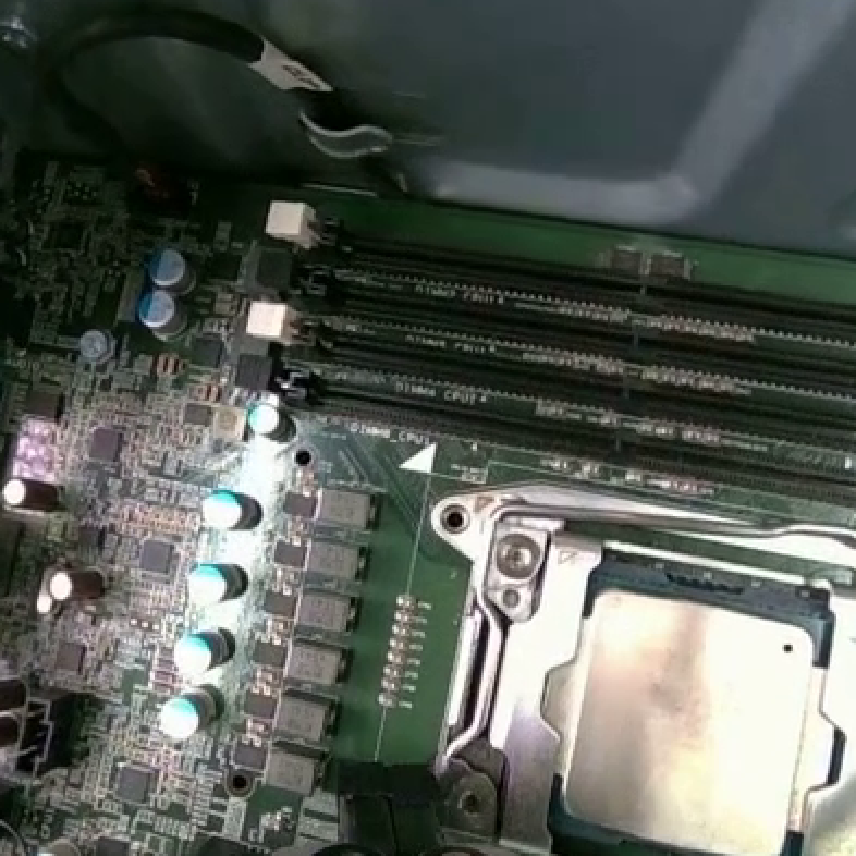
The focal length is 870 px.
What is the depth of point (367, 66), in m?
0.140
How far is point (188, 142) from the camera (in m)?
0.176
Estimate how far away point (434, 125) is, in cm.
15.6
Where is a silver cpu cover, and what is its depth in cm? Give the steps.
Position in the image: (693, 685)
Edge pixels: (680, 853), (727, 521)
Size in pixels = sqrt((727 - 680)^2 + (853 - 521)^2) = 335 px
Actual size ≈ 6.0 cm
Depth = focal length * actual size / size in pixels = 870 * 6.0 / 335 = 15.6 cm
